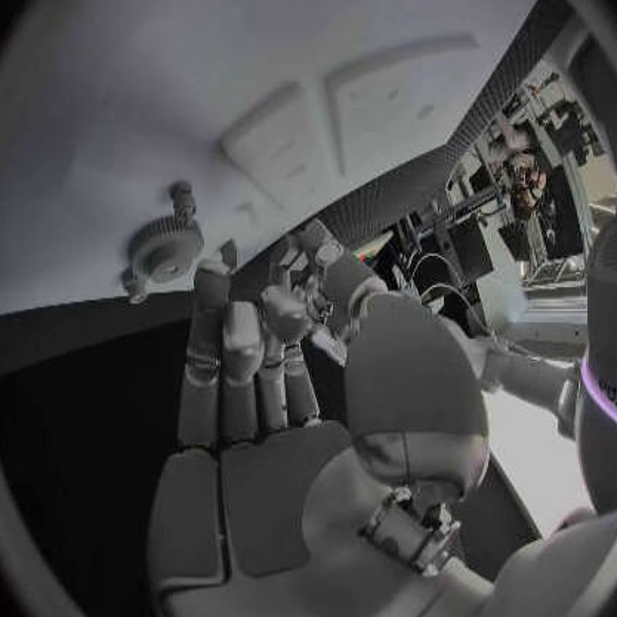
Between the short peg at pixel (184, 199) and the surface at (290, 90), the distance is 7 cm.
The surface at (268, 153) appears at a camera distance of 11 cm.
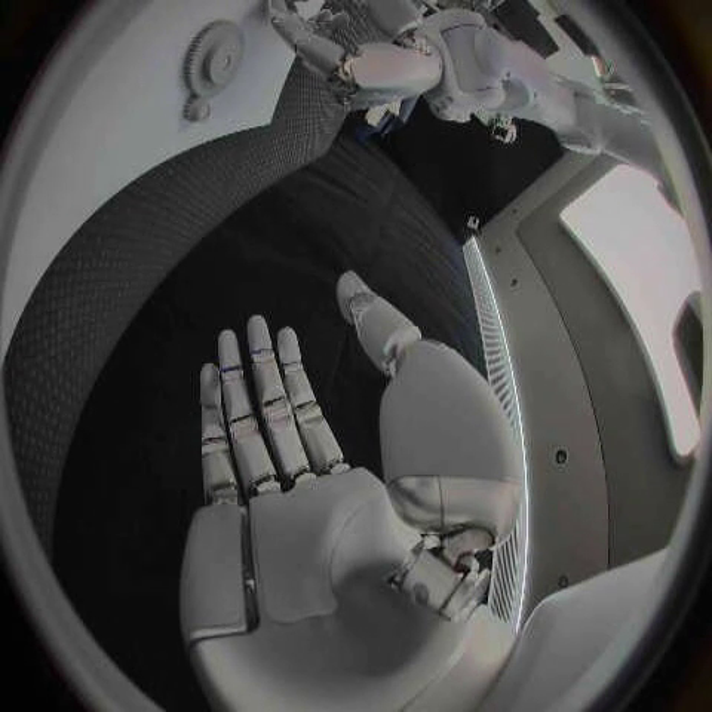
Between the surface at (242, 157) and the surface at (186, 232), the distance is 12 cm.
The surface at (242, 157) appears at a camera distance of 21 cm.
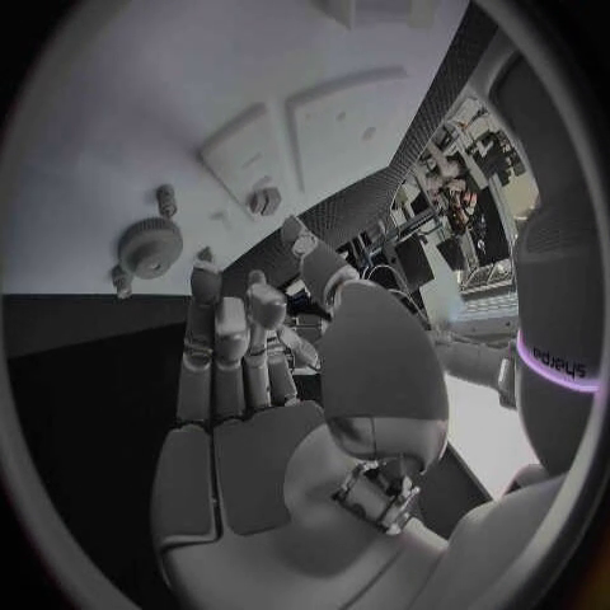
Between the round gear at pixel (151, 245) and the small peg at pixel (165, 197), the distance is 4 cm.
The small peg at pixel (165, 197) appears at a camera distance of 9 cm.
